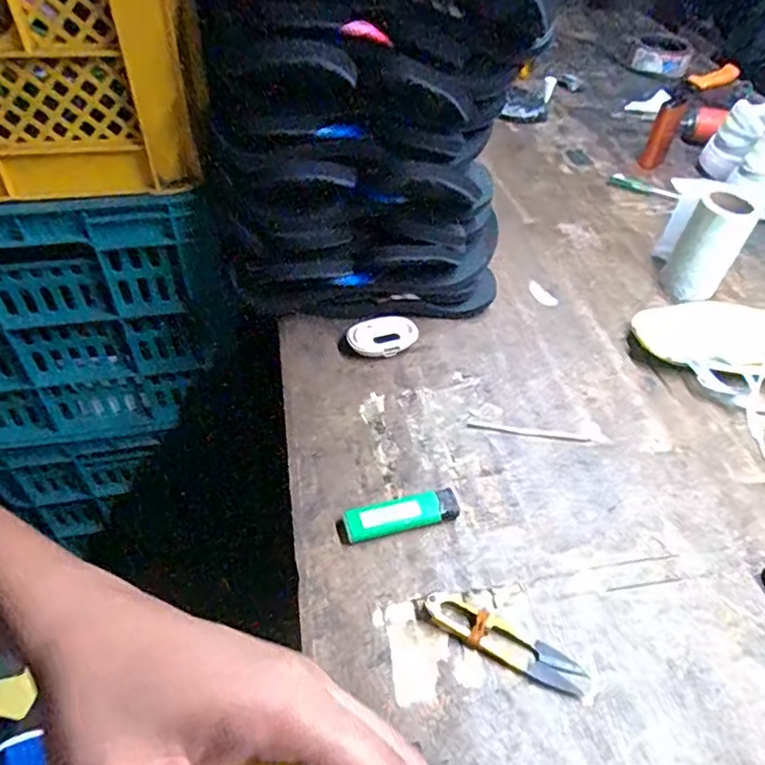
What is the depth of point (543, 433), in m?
0.479
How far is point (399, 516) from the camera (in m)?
0.412
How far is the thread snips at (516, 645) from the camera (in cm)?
35.9
